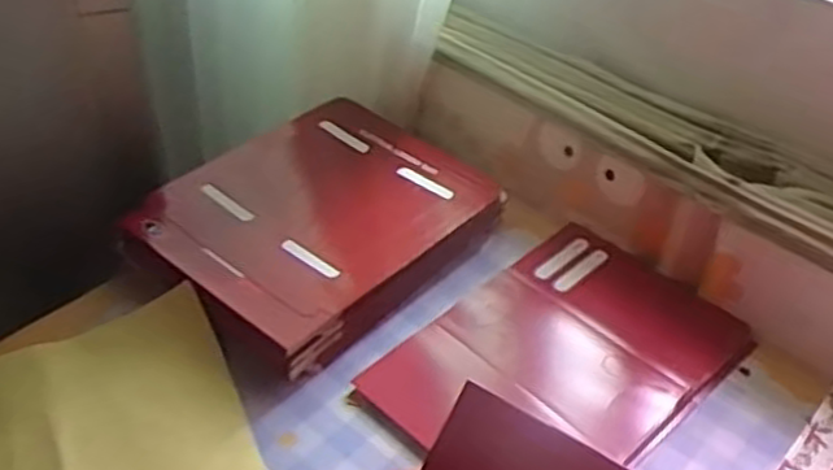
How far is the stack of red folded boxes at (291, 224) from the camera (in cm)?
74.3
